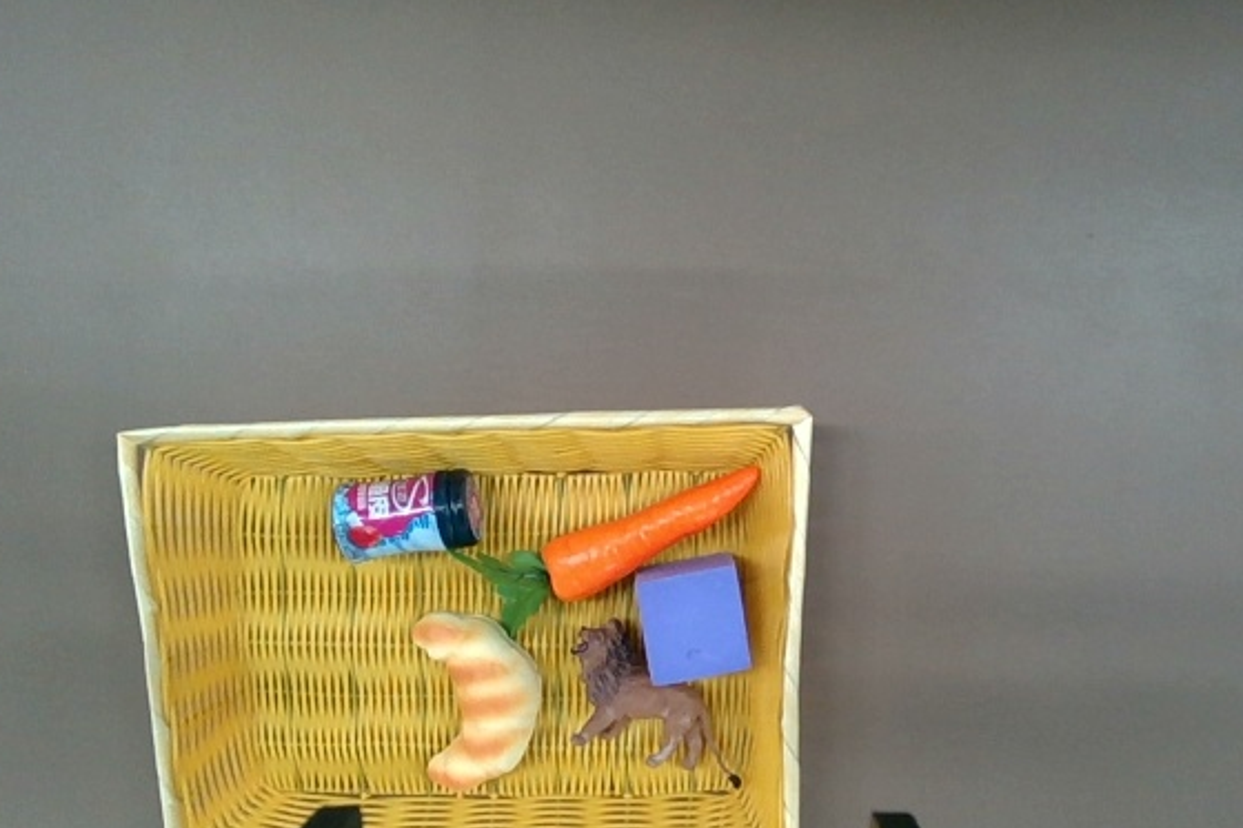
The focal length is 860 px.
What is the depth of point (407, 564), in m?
0.55
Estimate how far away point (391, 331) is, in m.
0.53
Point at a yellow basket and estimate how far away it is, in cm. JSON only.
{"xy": [294, 693], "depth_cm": 55.3}
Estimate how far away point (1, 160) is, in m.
0.52
